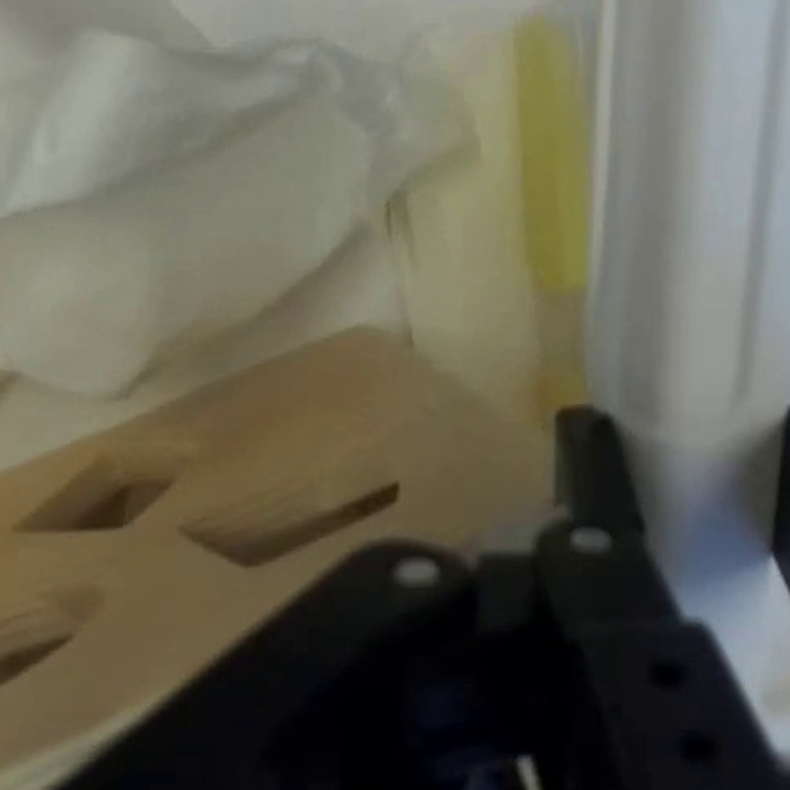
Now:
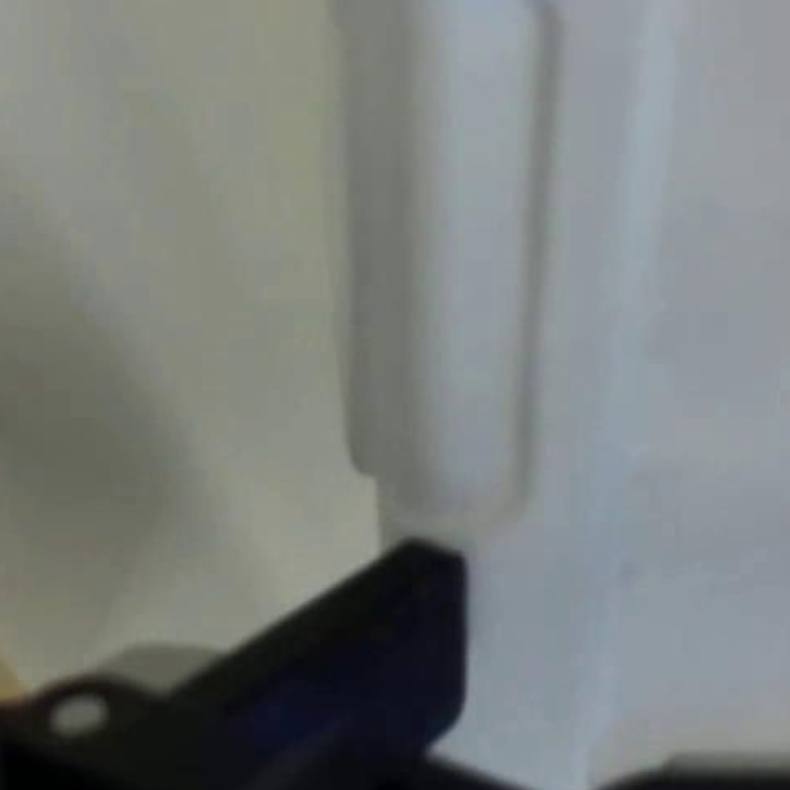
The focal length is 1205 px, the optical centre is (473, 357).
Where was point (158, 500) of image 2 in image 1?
hidden
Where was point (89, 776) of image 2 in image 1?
on the gripper
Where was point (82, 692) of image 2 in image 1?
on the gripper
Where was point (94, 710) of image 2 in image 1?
on the gripper
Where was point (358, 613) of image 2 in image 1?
on the gripper
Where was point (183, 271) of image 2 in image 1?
hidden
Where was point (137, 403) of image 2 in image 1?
hidden
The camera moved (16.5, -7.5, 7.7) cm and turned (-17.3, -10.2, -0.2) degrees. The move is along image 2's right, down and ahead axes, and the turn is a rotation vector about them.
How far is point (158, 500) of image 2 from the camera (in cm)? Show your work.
Same point in image 1: hidden, so can't triangulate
Depth by eye ≈ 26.4 cm
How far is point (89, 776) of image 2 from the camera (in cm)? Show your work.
Same point in image 1: it moves with the camera, so can't triangulate
Depth by eye ≈ 9.3 cm
